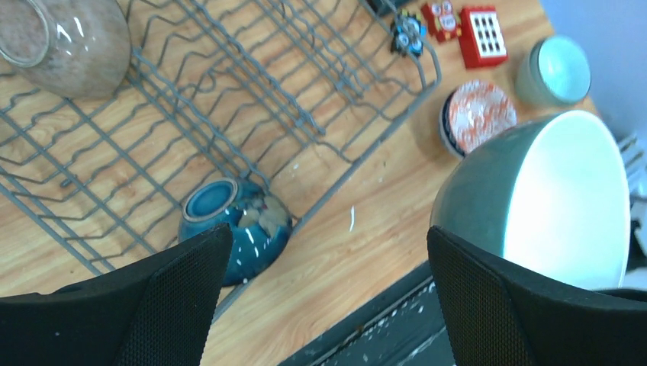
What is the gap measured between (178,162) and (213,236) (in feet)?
1.068

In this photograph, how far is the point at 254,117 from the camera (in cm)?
44.4

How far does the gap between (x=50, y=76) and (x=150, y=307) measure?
1.165 feet

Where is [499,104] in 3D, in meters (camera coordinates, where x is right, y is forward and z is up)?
(0.251, 0.483, 0.120)

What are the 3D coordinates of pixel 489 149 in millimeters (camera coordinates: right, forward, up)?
(91, 186, 21)

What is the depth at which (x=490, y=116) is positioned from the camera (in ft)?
1.580

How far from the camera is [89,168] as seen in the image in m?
0.381

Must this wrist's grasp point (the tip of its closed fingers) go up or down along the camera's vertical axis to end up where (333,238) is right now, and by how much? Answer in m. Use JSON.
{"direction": "down", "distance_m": 0.053}

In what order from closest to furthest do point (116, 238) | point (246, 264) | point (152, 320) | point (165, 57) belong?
point (152, 320) → point (246, 264) → point (116, 238) → point (165, 57)

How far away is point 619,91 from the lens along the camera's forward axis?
2.078 ft

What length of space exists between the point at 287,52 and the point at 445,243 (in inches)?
16.54

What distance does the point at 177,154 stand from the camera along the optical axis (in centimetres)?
41.1

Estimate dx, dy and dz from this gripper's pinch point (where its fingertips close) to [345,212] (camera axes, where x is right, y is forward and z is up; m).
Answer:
(0.023, 0.314, -0.018)

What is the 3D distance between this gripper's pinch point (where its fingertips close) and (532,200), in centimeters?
18.0

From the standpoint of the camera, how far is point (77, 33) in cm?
30.6

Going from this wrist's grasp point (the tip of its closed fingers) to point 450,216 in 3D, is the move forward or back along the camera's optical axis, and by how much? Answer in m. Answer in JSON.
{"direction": "forward", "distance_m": 0.032}

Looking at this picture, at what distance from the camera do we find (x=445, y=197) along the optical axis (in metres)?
0.192

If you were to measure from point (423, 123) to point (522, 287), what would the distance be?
0.470 metres

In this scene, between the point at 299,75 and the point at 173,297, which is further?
the point at 299,75

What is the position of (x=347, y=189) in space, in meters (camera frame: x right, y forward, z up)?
(0.026, 0.469, -0.004)

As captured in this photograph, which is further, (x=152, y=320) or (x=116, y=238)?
(x=116, y=238)

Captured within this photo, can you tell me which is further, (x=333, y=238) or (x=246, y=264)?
(x=333, y=238)

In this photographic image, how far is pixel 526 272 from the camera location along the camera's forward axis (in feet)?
0.280

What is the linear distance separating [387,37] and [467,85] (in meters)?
0.147

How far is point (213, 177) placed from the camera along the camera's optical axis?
0.418 m

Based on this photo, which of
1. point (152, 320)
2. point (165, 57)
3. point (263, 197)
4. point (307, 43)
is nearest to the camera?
point (152, 320)

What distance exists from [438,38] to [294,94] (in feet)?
0.878
